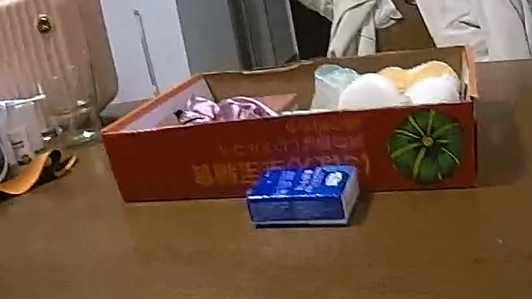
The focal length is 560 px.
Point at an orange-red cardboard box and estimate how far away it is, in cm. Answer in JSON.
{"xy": [286, 157], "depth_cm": 44.8}
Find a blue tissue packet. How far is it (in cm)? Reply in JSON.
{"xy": [303, 195], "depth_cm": 39.8}
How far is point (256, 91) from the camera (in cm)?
67.2
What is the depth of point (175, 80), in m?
3.14
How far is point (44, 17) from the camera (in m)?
0.77
